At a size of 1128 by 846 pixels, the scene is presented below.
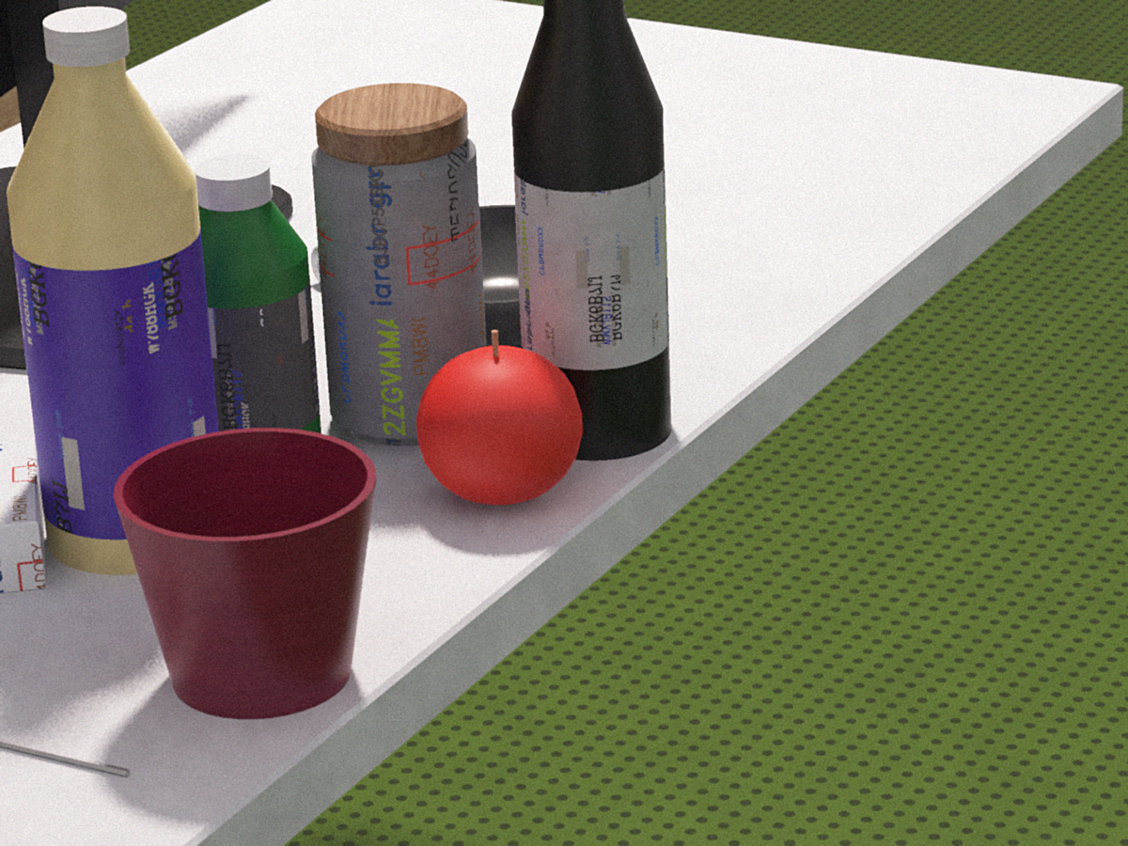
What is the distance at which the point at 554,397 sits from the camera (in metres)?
1.260

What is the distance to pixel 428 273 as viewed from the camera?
1304 millimetres

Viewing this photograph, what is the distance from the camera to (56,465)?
4.044 ft

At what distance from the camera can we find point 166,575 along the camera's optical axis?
1.112 meters

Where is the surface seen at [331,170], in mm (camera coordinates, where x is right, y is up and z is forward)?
(-92, 100, 1295)

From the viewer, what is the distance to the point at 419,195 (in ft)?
4.230

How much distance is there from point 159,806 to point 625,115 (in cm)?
34.2

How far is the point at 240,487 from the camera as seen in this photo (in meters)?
1.178

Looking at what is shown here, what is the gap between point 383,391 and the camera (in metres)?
1.323

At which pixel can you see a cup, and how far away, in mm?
(252, 591), 1106 mm

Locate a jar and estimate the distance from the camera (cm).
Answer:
(395, 250), 129.7 cm

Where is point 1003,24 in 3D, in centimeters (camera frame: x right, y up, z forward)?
(51.5, 46.7, 384.8)

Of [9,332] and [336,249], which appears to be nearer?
[336,249]

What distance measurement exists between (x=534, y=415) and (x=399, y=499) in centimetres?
7.5

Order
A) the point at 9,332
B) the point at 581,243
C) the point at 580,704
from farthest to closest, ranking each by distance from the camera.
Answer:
the point at 580,704 → the point at 9,332 → the point at 581,243

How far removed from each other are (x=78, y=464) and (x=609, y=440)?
0.219m

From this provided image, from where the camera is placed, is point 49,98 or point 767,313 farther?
point 767,313

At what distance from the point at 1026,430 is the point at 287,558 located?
178.4cm

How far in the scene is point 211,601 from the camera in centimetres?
110.9
